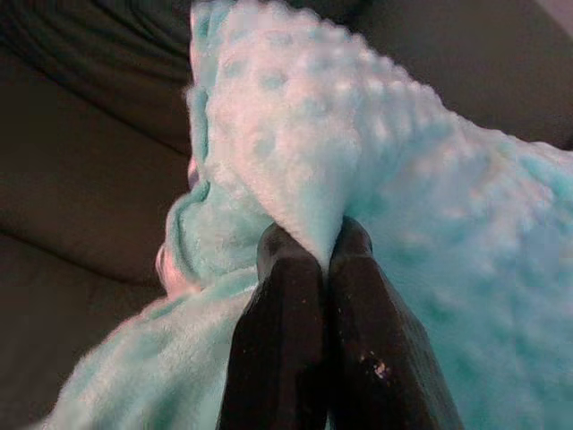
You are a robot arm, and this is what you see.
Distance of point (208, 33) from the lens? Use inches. 5.9 in.
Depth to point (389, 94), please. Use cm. 13.2 cm.
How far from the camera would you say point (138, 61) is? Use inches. 23.1 in.
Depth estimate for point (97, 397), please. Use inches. 3.1 in.
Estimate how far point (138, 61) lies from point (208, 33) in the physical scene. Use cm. 51.8 cm.
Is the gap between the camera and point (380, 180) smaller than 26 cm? Yes.
